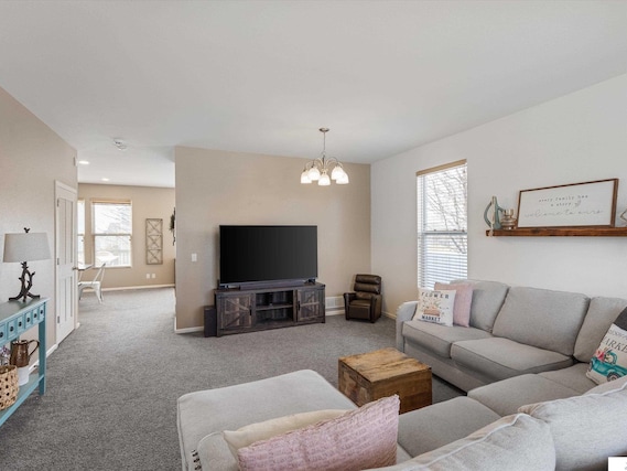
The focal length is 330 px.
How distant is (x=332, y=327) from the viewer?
4.93m

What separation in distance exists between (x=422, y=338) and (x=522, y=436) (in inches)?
92.9

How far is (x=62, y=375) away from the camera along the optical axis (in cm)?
321

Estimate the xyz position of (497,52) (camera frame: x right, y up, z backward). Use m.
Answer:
(1.30, 1.29, -2.33)

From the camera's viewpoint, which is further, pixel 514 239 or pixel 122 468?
pixel 514 239

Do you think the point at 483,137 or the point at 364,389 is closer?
the point at 364,389

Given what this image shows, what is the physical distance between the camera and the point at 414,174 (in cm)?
488

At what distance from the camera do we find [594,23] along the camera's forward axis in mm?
2034

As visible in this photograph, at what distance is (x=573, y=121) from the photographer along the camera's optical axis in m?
3.00

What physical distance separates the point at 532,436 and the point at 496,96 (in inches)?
121

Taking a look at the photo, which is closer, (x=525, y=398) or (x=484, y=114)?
(x=525, y=398)

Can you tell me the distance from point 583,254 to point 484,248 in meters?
1.00

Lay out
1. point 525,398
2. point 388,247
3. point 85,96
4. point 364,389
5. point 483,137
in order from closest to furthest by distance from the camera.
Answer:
point 525,398, point 364,389, point 85,96, point 483,137, point 388,247

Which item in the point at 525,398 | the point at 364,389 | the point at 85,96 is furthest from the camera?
the point at 85,96

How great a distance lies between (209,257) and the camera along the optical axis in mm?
4893

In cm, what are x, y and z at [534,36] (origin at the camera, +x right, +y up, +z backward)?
(144, 129, -215)

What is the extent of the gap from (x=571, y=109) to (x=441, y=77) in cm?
134

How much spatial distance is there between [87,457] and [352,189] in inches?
192

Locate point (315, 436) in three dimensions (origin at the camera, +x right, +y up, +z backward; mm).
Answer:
(5, -536, -874)

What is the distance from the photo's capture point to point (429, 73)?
263cm

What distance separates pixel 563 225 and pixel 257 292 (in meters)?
3.68

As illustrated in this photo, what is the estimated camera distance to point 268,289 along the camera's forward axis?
485cm

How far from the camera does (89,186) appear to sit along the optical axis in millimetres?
7855
